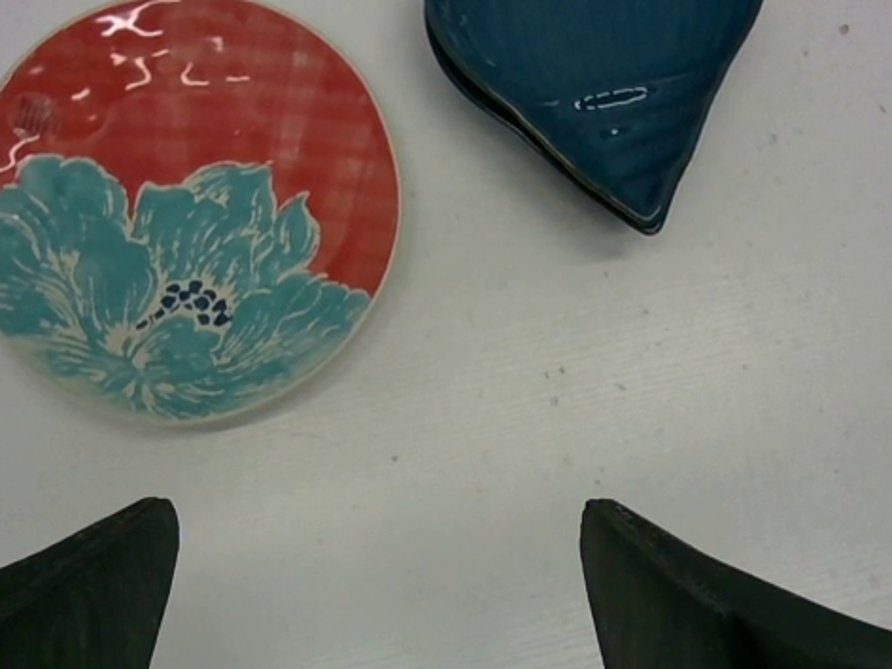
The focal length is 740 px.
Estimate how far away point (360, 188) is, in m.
0.362
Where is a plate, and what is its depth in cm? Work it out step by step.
Pixel: (182, 176)
Edges: (83, 398), (277, 11)
Apparent size = sqrt((277 - 83)^2 + (398 - 11)^2) = 433 px
Actual size ≈ 21.2 cm
Distance from the camera = focal length * actual size / apparent size = 740 * 21.2 / 433 = 36.2 cm
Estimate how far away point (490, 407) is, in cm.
36.9
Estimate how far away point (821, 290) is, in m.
0.371
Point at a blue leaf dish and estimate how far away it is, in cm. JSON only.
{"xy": [601, 63], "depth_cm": 34.4}
